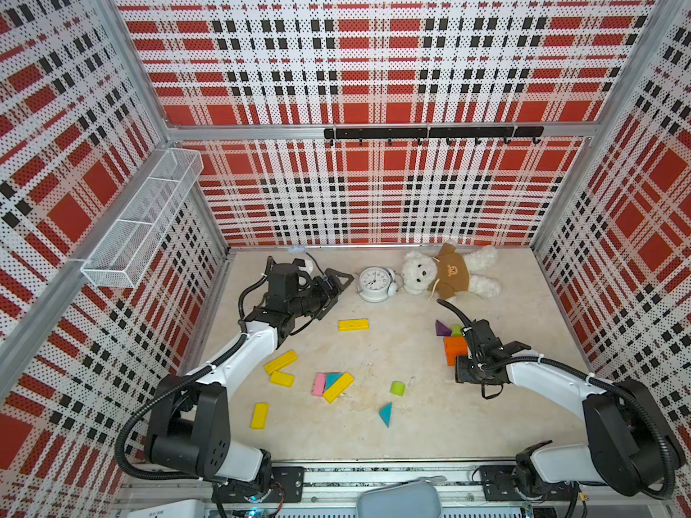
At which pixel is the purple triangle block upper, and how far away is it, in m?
(441, 330), 0.997 m
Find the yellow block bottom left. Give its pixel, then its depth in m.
(260, 411), 0.850 m
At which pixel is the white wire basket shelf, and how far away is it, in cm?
(120, 258), 69.5 cm
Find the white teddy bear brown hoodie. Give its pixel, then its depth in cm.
(452, 270), 106.3 cm
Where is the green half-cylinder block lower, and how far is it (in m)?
(398, 388), 0.895 m
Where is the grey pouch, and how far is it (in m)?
(386, 509), 0.692 m
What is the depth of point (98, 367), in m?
0.689
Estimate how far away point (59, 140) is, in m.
0.614
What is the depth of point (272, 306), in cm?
68.4
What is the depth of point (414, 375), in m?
0.918
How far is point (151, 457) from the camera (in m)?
0.440
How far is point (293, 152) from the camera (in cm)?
98.4
